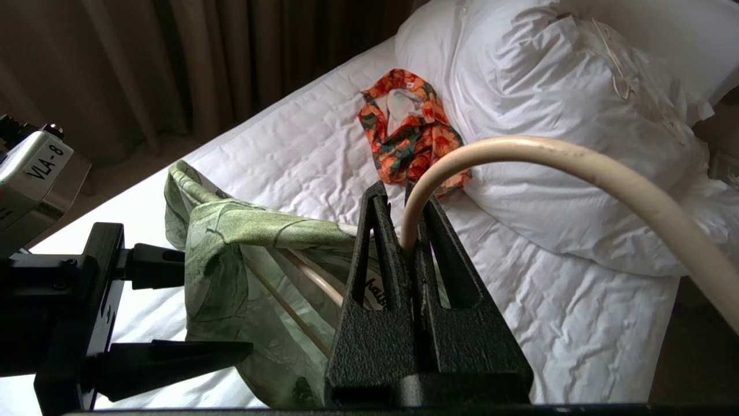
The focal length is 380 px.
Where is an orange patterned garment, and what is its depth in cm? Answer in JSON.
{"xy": [412, 133], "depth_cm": 96.6}
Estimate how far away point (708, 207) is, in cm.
97.6
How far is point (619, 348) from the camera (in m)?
0.833
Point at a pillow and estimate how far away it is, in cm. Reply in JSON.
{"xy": [554, 115], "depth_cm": 84.9}
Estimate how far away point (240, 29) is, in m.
1.561
